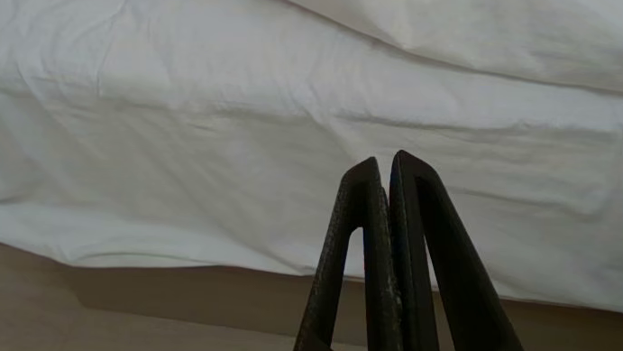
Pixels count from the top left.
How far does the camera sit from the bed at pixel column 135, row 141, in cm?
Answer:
65.4 cm
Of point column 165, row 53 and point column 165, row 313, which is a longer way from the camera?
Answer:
point column 165, row 313
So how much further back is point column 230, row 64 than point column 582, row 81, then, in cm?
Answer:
8.4 cm
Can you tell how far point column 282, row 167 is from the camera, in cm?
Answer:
62.1 cm
